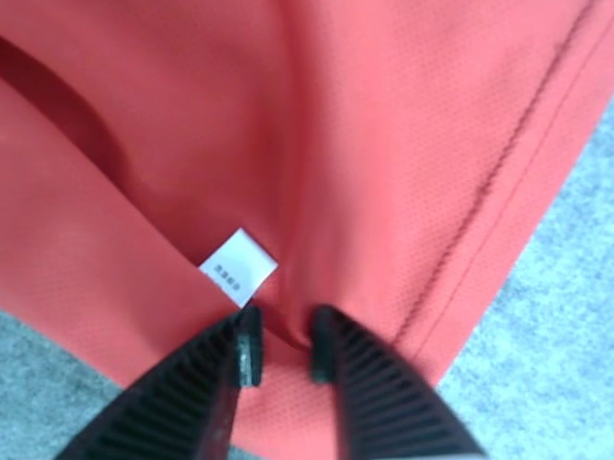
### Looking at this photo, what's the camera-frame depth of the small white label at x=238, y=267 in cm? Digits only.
12.8

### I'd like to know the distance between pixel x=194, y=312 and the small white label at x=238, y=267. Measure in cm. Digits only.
1.6

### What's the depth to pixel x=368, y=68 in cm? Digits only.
11.5

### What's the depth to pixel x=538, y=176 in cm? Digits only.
12.3

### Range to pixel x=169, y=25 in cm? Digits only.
11.7

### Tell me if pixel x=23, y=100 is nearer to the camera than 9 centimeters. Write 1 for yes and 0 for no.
0

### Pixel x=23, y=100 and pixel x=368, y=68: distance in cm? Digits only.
7.9

